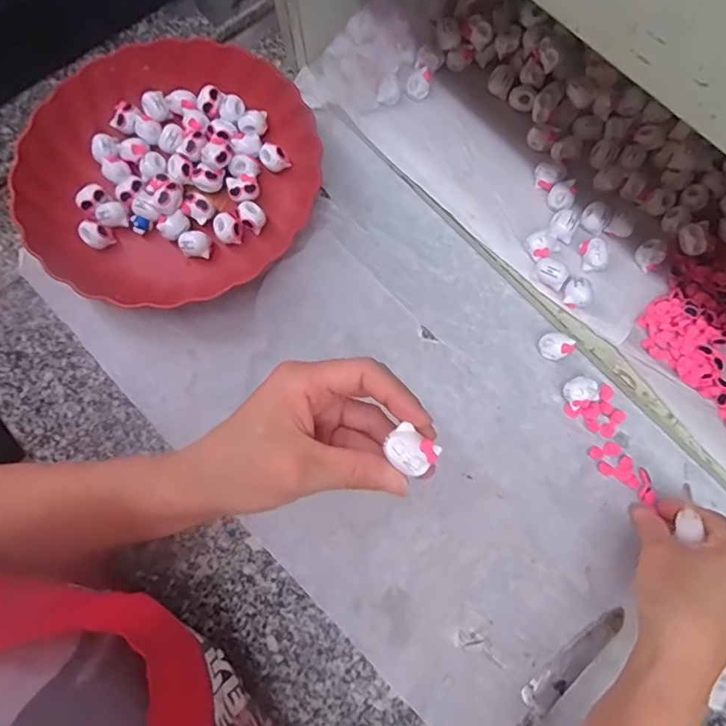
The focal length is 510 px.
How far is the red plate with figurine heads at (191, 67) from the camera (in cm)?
42.9
